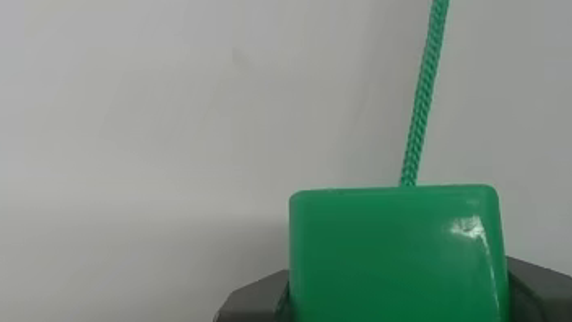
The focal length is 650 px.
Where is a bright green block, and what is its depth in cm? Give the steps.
Location: (398, 287)
Edge pixels: (293, 310), (508, 304)
Span in pixels = sqrt((508 - 293)^2 + (310 - 304)^2) = 215 px
Physical span: about 2.7 cm
Depth = focal length * physical span / span in pixels = 650 * 2.7 / 215 = 8.2 cm
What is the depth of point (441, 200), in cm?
8.5
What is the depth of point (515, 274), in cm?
8.3
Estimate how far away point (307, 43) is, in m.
0.119
